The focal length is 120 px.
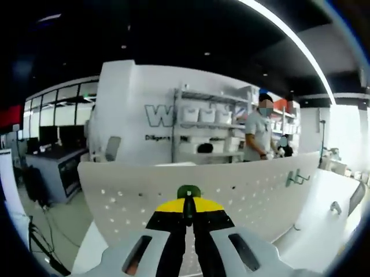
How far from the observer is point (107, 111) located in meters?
1.978

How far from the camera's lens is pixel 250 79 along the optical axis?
104.45 inches

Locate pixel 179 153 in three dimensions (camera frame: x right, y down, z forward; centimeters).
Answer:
(-13.4, 24.1, 230.1)

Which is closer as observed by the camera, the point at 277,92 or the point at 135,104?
the point at 135,104

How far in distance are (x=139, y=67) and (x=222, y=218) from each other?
2.953 meters

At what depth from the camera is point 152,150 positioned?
8.371 feet

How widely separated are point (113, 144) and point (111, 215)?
1.908 metres

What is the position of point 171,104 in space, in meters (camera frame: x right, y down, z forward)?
(-0.311, -0.783, 2.526)

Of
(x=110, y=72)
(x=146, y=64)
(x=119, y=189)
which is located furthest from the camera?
(x=146, y=64)

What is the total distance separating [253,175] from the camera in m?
0.168

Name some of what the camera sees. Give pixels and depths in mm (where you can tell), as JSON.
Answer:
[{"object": "grey hook", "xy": [296, 179]}, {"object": "plate", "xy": [242, 190], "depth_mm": 167}, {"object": "person", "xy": [258, 133], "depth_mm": 1401}]

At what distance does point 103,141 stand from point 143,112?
1035mm

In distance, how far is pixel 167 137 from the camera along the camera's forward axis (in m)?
2.601

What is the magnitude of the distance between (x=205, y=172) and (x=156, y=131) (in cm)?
247.9

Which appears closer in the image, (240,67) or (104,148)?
(104,148)

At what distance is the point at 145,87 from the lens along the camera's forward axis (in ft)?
7.679

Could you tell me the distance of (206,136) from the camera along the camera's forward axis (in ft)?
9.108

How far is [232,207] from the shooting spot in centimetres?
16.8
